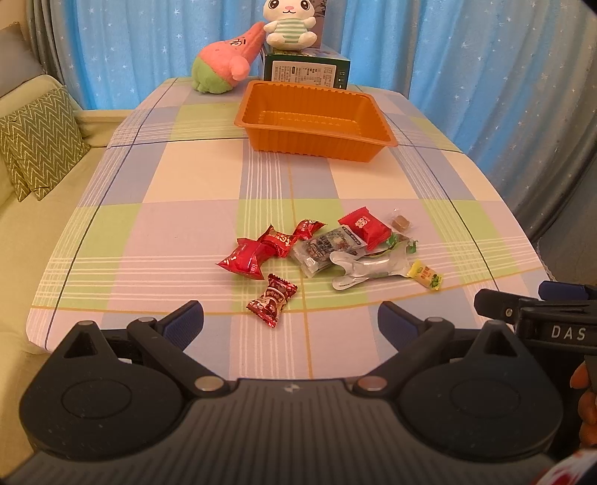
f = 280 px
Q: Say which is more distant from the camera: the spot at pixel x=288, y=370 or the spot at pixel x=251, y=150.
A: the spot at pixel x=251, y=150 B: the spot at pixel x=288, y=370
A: A
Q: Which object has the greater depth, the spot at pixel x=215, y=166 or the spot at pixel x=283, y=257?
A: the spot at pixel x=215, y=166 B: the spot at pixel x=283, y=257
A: A
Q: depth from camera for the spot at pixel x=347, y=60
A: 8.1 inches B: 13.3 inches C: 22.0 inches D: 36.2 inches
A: C
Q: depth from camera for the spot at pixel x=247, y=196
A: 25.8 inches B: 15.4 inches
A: B
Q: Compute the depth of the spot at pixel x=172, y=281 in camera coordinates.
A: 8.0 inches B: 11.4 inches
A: B
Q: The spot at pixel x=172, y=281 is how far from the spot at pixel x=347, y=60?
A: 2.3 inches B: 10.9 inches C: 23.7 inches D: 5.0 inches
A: C
